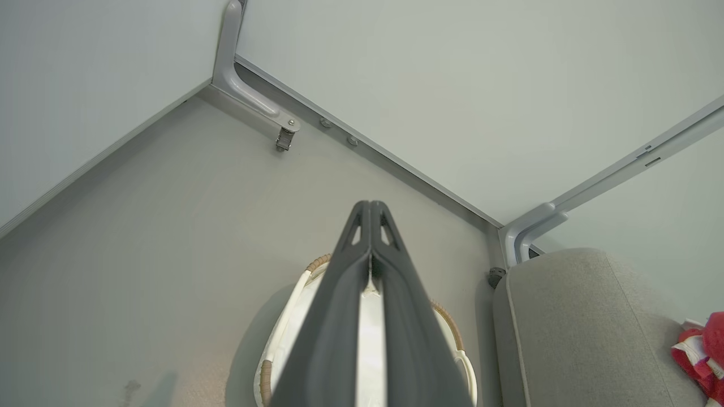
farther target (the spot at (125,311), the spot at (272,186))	The spot at (272,186).
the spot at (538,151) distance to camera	69.8 centimeters.
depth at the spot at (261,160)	63.4 centimeters.
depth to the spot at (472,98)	63.8 centimeters.
